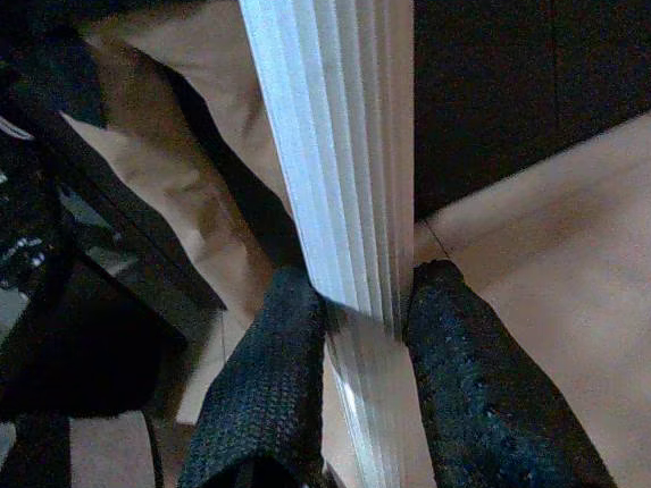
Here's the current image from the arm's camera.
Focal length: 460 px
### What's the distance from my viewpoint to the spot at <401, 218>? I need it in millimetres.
75 mm

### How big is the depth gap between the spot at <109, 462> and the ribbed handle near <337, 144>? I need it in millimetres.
218 mm

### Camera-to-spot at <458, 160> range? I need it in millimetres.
900 mm

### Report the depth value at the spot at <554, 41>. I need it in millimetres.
774 mm

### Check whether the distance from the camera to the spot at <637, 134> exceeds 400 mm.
Yep

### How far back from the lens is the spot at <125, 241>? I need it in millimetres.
867 mm

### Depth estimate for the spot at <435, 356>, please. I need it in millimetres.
73 mm

